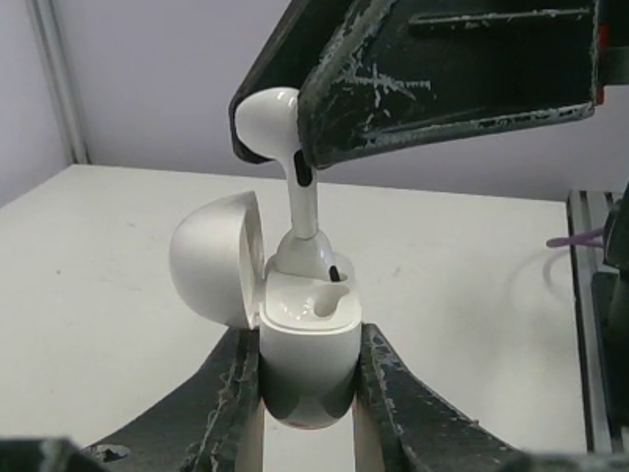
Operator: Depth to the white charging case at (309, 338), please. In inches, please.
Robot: about 4.6 inches
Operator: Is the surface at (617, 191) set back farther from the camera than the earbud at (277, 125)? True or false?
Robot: true
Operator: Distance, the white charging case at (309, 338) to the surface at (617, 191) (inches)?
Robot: about 29.7 inches
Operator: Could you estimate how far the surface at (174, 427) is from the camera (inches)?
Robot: about 3.3 inches
